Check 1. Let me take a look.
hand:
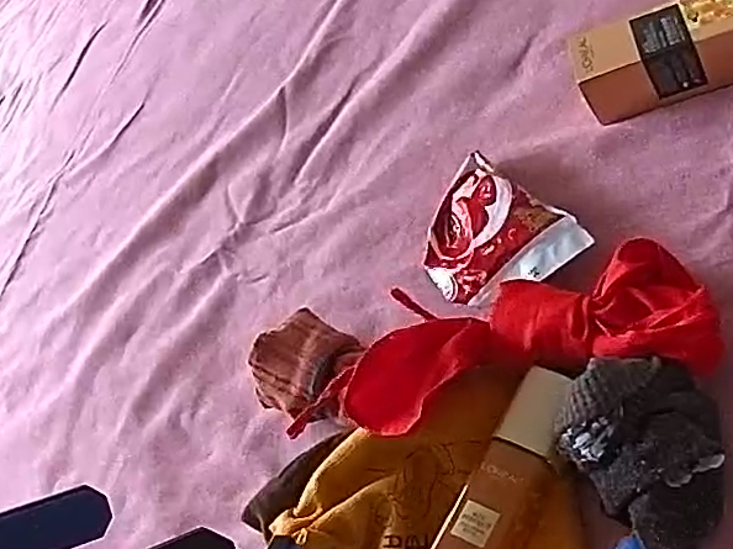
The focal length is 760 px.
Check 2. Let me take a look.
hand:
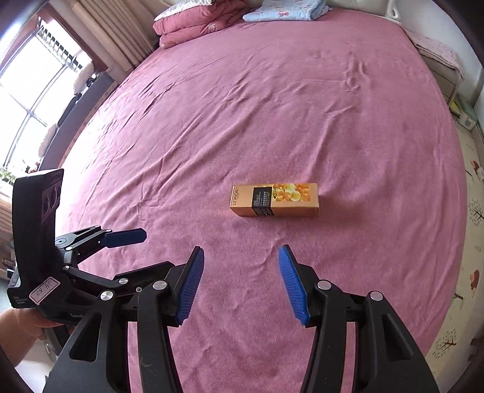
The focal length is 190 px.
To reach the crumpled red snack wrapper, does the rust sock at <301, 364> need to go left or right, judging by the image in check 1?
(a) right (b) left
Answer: a
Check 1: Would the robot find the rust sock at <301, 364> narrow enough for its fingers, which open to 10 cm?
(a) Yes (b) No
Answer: a
